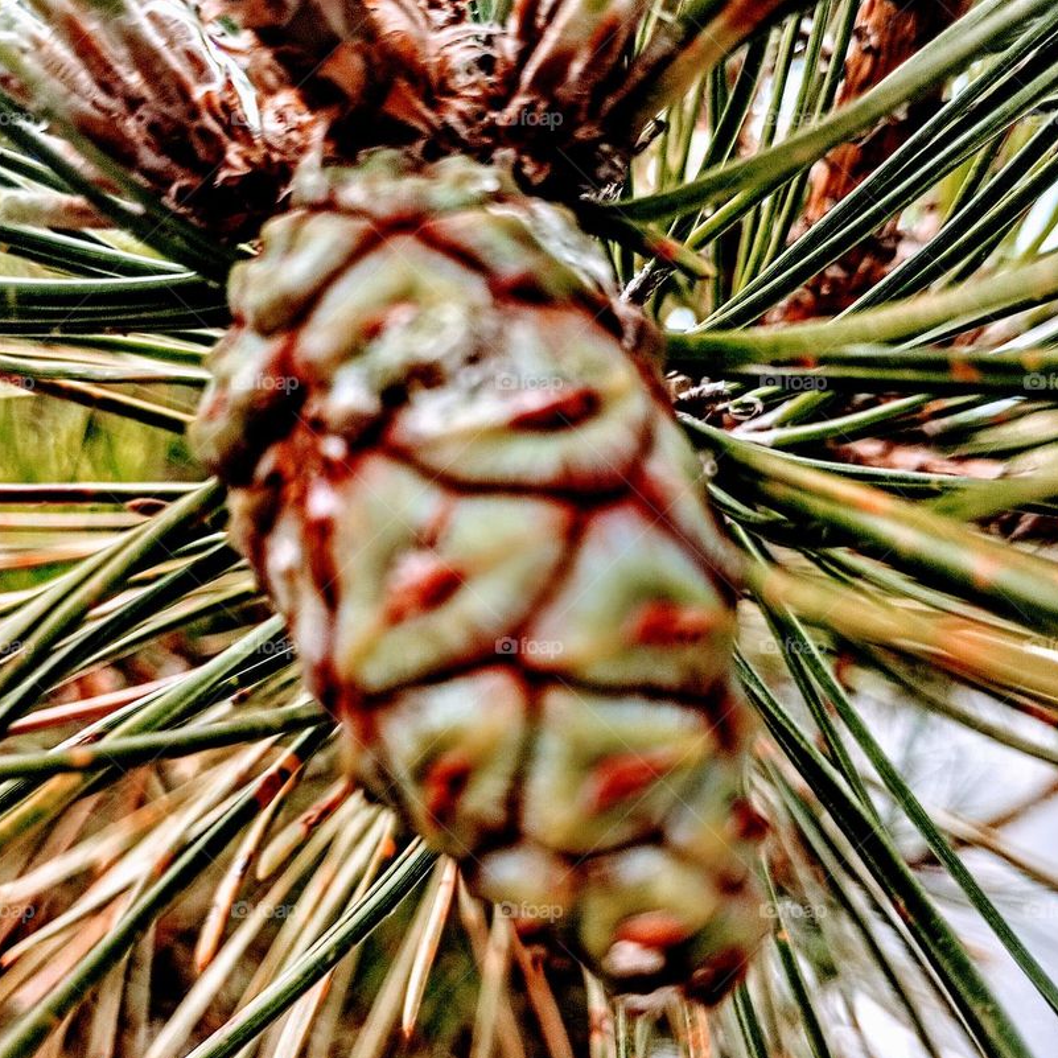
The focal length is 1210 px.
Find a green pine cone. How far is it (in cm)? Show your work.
Position in the image: (498, 560)
Endpoints: (330, 177), (707, 999)
Apparent size = sqrt((707 - 330)**2 + (999 - 177)**2) = 904 px
Actual size ~ 5.0 cm
Depth = focal length * actual size / apparent size = 1210 * 5.0 / 904 = 6.7 cm
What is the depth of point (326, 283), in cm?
7.1
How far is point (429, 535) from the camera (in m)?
0.065
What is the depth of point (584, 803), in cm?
6.5
